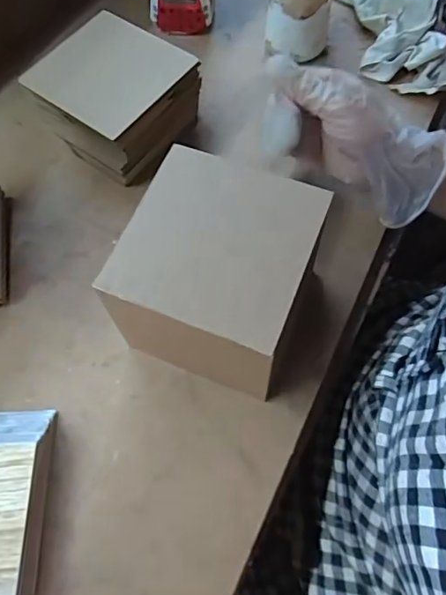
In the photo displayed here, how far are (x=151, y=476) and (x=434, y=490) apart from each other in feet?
0.59

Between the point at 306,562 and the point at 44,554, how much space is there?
0.19 metres

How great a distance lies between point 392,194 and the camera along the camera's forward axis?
0.38m

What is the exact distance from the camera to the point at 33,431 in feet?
1.13

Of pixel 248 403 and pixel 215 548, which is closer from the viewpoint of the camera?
pixel 215 548

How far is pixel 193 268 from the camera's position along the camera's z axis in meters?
0.29

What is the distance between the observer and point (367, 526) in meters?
0.37

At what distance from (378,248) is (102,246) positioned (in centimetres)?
22.8

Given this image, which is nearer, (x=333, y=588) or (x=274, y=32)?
(x=333, y=588)

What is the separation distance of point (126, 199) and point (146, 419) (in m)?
0.19

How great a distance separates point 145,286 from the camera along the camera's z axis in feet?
0.95

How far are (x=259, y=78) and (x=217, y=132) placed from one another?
0.08m

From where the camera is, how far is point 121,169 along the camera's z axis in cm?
42.7

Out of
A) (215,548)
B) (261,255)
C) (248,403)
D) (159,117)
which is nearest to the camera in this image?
(261,255)

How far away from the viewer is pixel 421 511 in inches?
9.78

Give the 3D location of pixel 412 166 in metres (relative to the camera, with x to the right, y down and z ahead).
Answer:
(0.141, -0.098, 0.371)

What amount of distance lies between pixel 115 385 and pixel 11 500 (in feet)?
0.31

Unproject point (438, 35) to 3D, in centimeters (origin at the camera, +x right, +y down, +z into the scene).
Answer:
(20.7, -25.1, 46.9)

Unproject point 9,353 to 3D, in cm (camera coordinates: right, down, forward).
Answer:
(-16.1, 4.1, 38.9)

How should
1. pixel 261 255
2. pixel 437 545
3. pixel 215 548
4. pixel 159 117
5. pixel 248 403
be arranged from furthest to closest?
pixel 159 117
pixel 248 403
pixel 215 548
pixel 261 255
pixel 437 545

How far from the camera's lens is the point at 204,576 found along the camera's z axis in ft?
1.07

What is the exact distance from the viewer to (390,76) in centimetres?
48.0

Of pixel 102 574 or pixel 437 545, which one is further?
pixel 102 574
